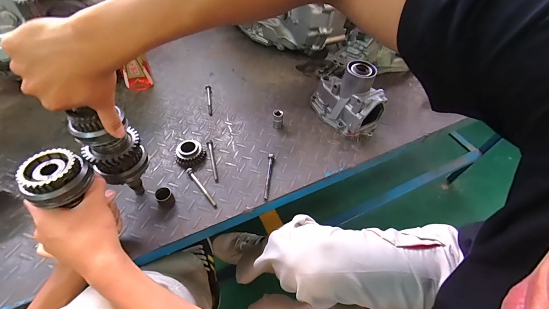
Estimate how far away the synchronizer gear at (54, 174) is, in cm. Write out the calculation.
Edge pixels: (15, 175), (94, 175)
Actual span ≈ 9.5 cm
Span in pixels = 94 - 15 = 79 px
Focal length ≈ 260 px
Depth = focal length * actual span / span in pixels = 260 * 9.5 / 79 = 31.3 cm
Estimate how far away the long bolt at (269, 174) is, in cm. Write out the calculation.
Edge pixels: (272, 153), (266, 201)
Actual span ≈ 9.7 cm
Span in pixels = sqrt((272 - 266)^2 + (201 - 153)^2) = 48 px
Depth = focal length * actual span / span in pixels = 260 * 9.7 / 48 = 52.5 cm
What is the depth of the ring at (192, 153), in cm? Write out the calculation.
Edge pixels: (175, 153), (206, 153)
Actual span ≈ 6.6 cm
Span in pixels = 206 - 175 = 31 px
Depth = focal length * actual span / span in pixels = 260 * 6.6 / 31 = 55.4 cm
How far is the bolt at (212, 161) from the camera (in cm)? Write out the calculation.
Edge pixels: (209, 141), (217, 183)
Actual span ≈ 9.0 cm
Span in pixels = sqrt((217 - 209)^2 + (183 - 141)^2) = 43 px
Depth = focal length * actual span / span in pixels = 260 * 9.0 / 43 = 54.4 cm
